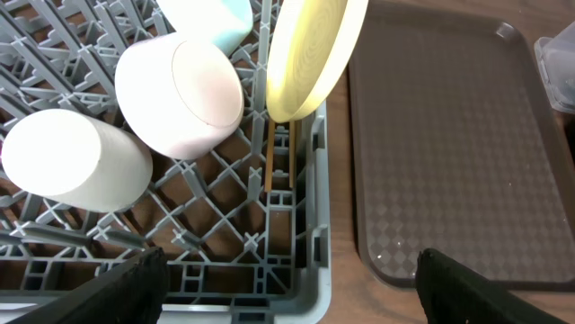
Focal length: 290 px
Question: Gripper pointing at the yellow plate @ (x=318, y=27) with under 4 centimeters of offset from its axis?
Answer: Nope.

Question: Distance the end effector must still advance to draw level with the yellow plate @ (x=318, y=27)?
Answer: 25.4 centimeters.

